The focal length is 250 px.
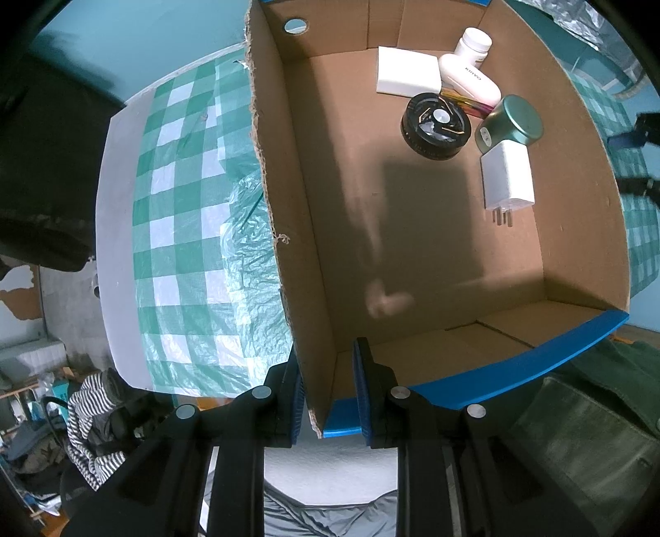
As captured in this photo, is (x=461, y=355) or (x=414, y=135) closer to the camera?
(x=461, y=355)

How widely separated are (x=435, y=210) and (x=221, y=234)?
0.600ft

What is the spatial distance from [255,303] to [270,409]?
0.140 metres

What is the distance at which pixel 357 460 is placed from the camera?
1.453ft

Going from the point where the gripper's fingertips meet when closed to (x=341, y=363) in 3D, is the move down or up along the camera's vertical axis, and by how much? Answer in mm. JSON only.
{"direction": "down", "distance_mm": 24}

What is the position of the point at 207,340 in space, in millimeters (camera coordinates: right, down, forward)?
(-112, 58, 211)

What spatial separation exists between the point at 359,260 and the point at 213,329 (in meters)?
0.142

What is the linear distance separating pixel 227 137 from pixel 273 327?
18.2cm

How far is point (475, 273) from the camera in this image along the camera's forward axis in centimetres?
18.8

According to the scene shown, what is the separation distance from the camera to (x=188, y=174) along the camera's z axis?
0.206 m

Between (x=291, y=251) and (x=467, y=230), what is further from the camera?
(x=467, y=230)

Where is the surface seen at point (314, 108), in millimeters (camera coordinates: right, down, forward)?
(-12, -153, 191)

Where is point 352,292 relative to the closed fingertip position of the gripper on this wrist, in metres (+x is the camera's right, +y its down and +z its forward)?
(0.019, -0.024, 0.066)

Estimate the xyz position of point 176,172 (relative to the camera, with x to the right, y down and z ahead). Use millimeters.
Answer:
(-154, -108, 207)

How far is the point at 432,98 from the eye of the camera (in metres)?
0.157

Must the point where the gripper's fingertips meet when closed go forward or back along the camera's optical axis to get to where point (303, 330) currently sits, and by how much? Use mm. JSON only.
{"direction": "back", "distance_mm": 28}

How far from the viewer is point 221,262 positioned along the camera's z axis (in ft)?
0.678

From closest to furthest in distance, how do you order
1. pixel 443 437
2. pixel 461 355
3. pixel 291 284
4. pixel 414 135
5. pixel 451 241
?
pixel 443 437
pixel 291 284
pixel 461 355
pixel 414 135
pixel 451 241

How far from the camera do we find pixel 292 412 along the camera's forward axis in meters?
0.074

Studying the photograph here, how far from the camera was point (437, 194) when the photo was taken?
18.8 centimetres

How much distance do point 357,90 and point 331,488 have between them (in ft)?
2.302

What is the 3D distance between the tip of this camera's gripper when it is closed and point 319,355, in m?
0.008

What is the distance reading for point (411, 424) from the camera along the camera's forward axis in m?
0.062

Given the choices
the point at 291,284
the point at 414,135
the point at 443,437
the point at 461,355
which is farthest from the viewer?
the point at 414,135

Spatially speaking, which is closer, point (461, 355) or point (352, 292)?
point (461, 355)

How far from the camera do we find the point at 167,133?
0.207m

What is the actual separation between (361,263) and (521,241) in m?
0.157
